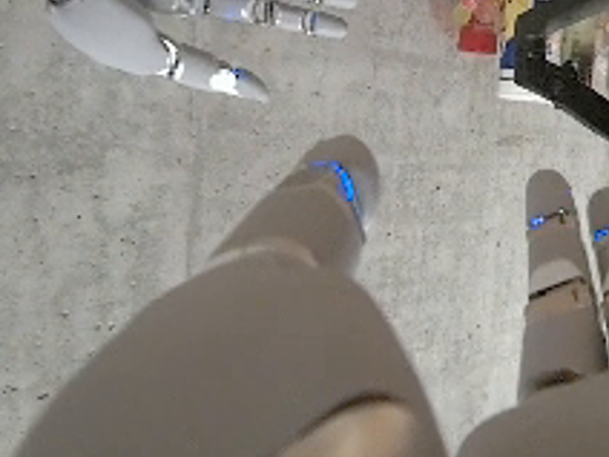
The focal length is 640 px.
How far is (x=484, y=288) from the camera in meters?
1.367

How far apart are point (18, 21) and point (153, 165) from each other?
0.212 m

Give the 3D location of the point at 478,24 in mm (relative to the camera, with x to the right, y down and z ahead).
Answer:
(309, -339, 1102)

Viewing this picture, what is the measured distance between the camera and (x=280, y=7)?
45.6cm

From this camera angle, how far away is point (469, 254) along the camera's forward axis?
1.325 m

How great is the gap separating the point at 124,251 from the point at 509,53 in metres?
0.641

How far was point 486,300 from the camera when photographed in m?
1.378

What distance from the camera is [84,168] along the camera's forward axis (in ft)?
3.041

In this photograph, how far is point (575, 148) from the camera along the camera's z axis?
1474 millimetres

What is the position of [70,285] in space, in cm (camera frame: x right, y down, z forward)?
(-27.2, 6.4, 94.7)

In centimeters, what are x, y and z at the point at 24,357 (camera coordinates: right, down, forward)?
(-31.5, 14.2, 93.6)

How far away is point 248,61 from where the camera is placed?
1.003 metres

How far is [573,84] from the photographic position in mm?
836

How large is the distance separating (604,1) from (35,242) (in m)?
0.737

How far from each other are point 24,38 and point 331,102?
0.416 metres

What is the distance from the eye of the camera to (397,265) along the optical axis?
4.024 ft

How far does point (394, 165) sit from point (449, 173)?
14.3 centimetres
